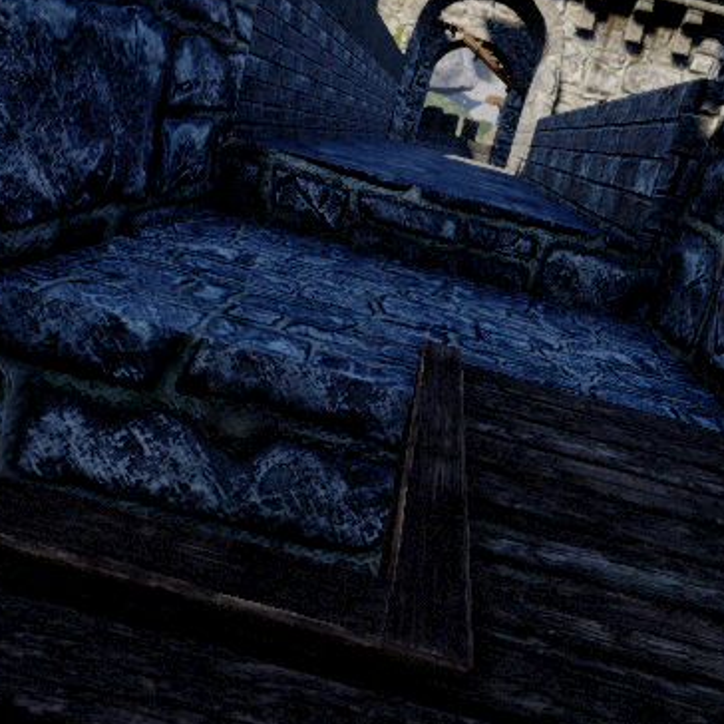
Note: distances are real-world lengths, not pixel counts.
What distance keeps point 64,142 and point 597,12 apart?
12625 millimetres

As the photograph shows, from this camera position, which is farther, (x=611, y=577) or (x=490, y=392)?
(x=490, y=392)

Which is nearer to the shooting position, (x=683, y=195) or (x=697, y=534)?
(x=697, y=534)

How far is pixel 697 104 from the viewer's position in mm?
3322

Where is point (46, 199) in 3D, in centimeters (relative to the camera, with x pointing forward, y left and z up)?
(233, 113, 60)

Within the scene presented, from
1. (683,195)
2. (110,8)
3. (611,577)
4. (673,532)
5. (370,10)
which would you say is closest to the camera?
(611,577)

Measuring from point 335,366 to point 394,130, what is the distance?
12923 millimetres

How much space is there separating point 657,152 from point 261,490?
3.05 meters

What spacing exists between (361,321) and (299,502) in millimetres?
760

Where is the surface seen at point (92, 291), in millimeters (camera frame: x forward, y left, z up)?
(2300, 931, 264)

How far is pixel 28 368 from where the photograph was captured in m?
2.28

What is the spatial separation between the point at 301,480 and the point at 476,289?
1.81 metres

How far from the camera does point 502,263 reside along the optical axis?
3800 millimetres

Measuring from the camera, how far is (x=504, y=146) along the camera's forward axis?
65.3 ft

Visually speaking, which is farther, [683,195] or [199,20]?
[683,195]

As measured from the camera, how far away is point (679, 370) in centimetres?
307

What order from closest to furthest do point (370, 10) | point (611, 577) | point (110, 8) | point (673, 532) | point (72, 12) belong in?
point (611, 577) → point (673, 532) → point (72, 12) → point (110, 8) → point (370, 10)

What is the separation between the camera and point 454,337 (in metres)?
2.75

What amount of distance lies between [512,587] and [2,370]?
6.07ft

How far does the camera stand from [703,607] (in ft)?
4.53

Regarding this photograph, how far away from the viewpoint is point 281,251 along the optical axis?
11.2 ft

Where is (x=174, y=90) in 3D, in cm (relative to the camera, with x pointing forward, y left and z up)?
(297, 90, 131)

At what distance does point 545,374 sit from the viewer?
258cm
